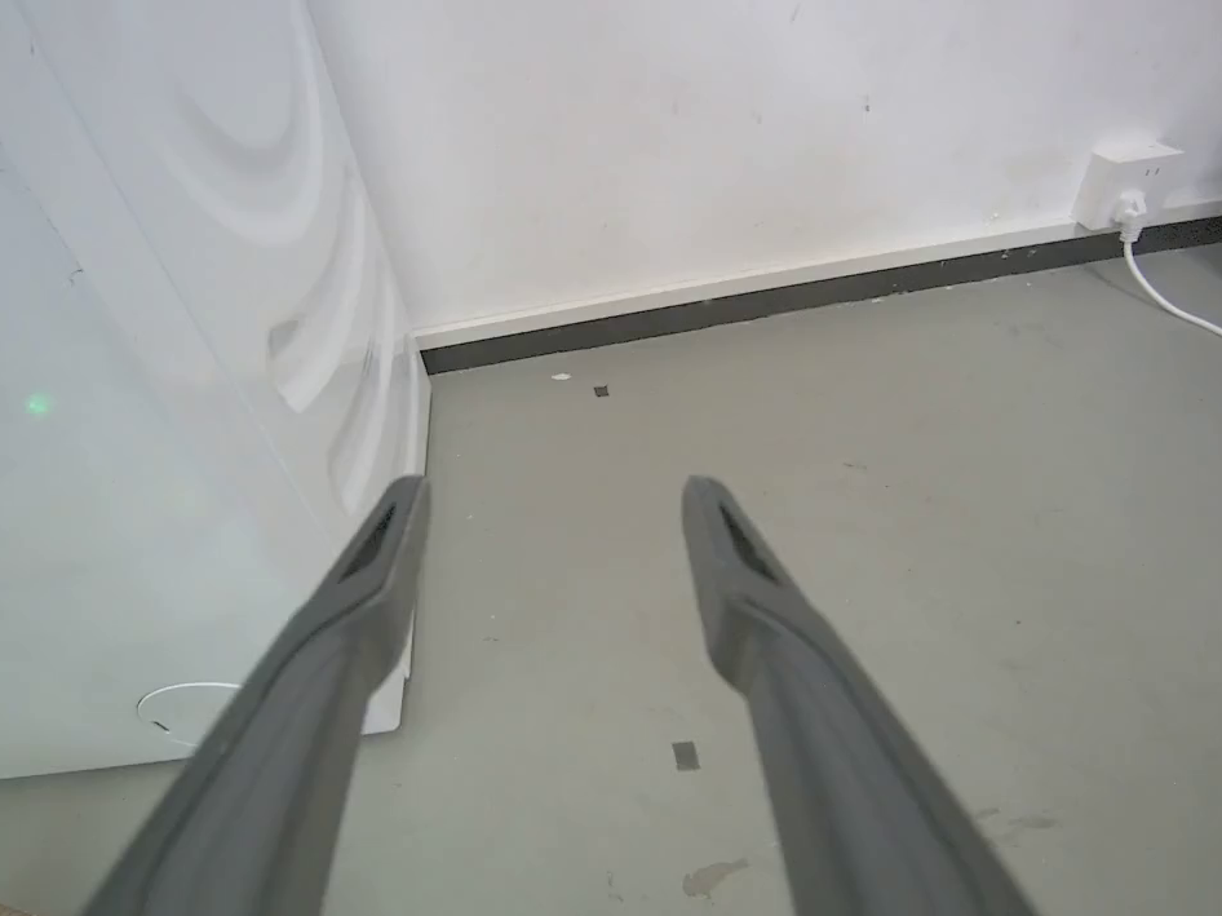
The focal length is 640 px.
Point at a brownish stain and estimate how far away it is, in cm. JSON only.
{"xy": [708, 879], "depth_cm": 41.5}
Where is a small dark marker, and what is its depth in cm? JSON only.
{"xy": [683, 756], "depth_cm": 47.4}
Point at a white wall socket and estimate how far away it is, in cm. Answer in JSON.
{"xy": [1129, 182], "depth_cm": 71.9}
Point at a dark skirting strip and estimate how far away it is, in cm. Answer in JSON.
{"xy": [819, 290], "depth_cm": 81.0}
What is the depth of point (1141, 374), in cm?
66.8
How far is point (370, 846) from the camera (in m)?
0.460
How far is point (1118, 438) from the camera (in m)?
0.614
